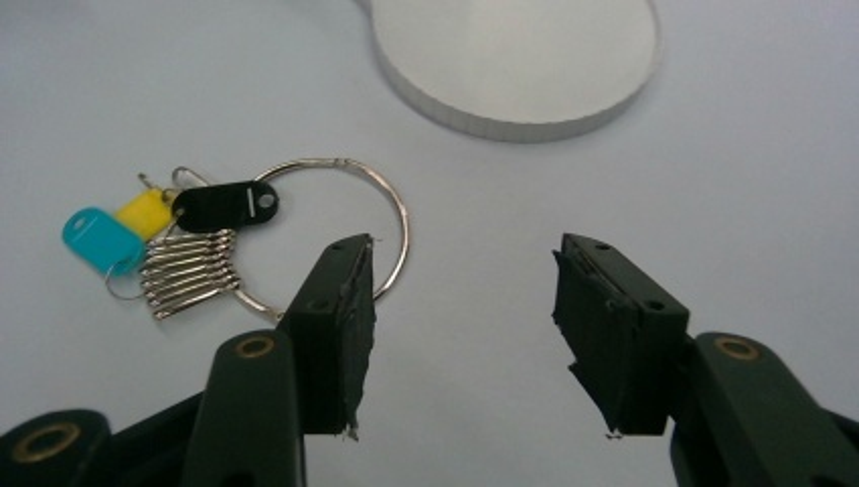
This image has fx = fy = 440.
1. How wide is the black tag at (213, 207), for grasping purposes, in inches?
Approximately 0.8 inches
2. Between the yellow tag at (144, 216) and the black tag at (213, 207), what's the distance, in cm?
Approximately 3.7 centimetres
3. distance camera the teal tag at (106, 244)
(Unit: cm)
Approximately 19.7 centimetres
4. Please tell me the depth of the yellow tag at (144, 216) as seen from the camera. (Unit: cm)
Approximately 20.9 centimetres
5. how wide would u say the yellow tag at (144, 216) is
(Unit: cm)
Approximately 2.0 centimetres
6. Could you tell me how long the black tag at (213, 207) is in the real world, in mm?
Approximately 47 millimetres
